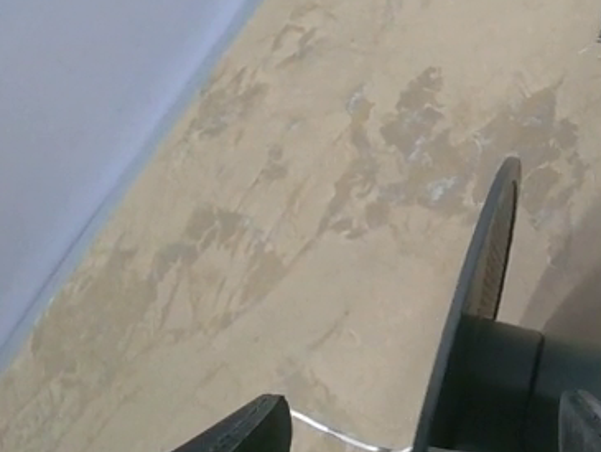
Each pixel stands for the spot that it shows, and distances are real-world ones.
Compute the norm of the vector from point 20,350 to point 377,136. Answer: approximately 32.9 cm
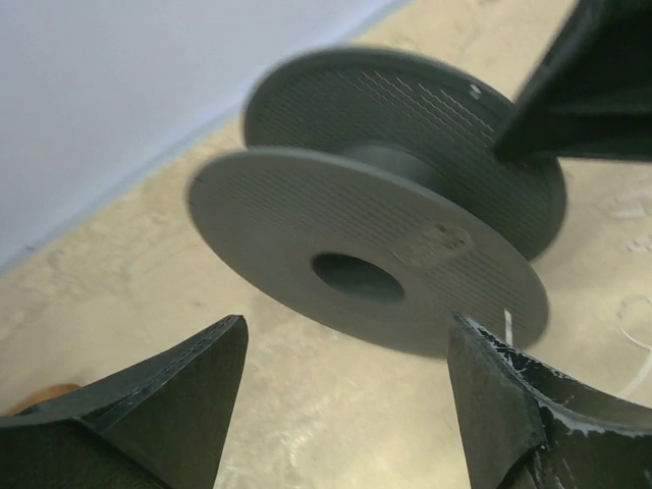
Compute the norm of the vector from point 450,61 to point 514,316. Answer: approximately 32.9 cm
